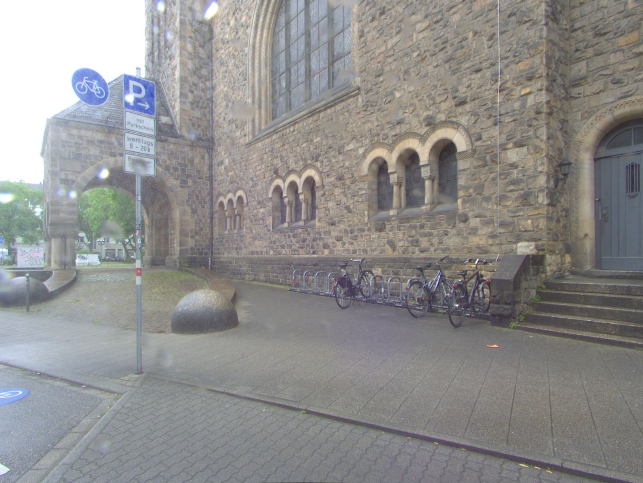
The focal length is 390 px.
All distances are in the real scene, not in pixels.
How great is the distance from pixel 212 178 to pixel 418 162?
12.7m

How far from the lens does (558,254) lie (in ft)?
25.8

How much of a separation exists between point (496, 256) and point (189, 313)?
6.20 meters

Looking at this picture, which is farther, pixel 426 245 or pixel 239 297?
pixel 239 297

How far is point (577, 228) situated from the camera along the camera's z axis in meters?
8.17

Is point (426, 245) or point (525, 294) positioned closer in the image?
point (525, 294)

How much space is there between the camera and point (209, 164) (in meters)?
20.3

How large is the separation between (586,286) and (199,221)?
55.3ft

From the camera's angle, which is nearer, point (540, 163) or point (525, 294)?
point (525, 294)

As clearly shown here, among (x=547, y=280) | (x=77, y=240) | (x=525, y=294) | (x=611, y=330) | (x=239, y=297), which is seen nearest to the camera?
(x=611, y=330)

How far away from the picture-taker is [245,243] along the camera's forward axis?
17.3 m

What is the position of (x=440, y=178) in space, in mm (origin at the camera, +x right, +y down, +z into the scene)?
(2913, -1497, 9941)

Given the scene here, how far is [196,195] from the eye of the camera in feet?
64.8

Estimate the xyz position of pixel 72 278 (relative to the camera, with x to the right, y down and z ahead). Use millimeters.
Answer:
(-8896, 1274, 13611)

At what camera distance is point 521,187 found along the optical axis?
797 cm

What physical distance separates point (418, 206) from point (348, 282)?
9.14 feet

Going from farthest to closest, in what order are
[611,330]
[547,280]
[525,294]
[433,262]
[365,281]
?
[365,281]
[433,262]
[547,280]
[525,294]
[611,330]

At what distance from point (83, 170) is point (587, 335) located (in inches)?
722

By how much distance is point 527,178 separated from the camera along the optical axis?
7.89 meters

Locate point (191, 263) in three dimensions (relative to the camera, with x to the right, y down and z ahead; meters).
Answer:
(-6.53, 1.05, 19.42)

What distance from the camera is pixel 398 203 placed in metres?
10.7

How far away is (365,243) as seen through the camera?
11.4m

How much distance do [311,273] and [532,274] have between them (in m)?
7.29
